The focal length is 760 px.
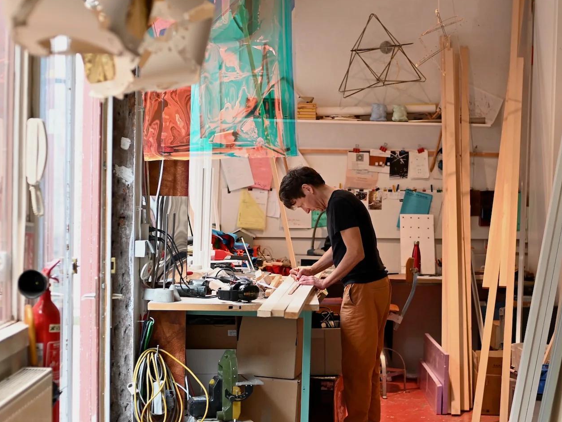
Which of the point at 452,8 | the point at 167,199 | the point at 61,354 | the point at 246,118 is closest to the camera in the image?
the point at 61,354

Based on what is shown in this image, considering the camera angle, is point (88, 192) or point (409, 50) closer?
point (88, 192)

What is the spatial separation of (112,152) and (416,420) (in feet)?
9.01

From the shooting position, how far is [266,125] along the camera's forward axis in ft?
11.7

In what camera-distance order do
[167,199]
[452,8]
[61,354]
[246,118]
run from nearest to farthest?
[61,354] < [246,118] < [167,199] < [452,8]

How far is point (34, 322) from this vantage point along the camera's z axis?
2349mm

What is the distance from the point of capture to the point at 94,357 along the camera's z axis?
330cm

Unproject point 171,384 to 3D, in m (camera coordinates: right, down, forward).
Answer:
(-0.52, 0.82, 3.65)

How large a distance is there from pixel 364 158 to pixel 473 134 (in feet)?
2.99

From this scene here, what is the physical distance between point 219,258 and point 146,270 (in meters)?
1.74

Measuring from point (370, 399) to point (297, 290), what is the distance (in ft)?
2.48

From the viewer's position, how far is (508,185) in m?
5.22

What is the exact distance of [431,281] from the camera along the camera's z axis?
18.9 feet

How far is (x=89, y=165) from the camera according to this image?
3277mm

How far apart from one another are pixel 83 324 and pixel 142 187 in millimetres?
723

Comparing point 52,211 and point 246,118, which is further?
point 246,118

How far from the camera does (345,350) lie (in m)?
4.22

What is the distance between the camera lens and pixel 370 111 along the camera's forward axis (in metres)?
6.16

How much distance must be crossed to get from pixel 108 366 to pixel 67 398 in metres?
0.25

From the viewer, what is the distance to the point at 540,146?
5.52 m

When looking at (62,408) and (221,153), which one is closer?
(62,408)

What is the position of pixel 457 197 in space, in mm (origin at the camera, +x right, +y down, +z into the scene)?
(1287, -102, 5495)

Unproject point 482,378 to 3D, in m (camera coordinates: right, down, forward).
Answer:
(1.32, 1.10, 4.89)
